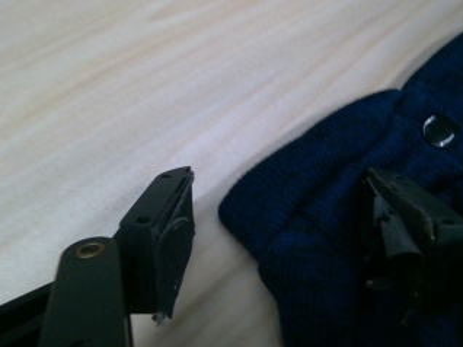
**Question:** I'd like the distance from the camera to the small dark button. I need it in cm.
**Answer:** 10.2 cm

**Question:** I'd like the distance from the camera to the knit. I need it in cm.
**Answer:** 9.2 cm

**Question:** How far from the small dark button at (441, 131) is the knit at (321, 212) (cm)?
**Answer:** 4.9 cm

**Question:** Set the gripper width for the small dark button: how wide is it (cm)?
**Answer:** 1.1 cm

